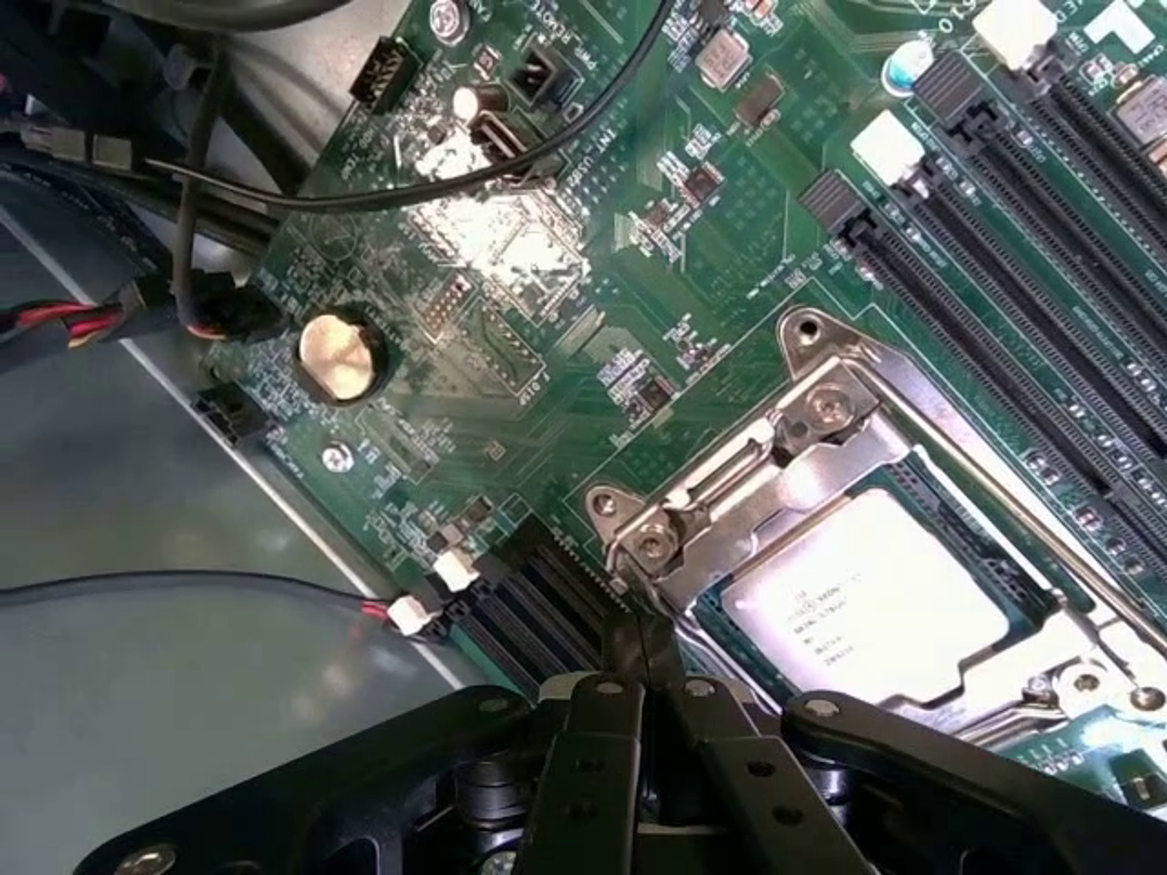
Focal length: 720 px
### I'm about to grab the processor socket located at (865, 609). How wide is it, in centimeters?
4.4

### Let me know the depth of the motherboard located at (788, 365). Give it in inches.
5.4

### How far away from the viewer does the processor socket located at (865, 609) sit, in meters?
0.141

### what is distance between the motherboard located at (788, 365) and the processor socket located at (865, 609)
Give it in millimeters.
51

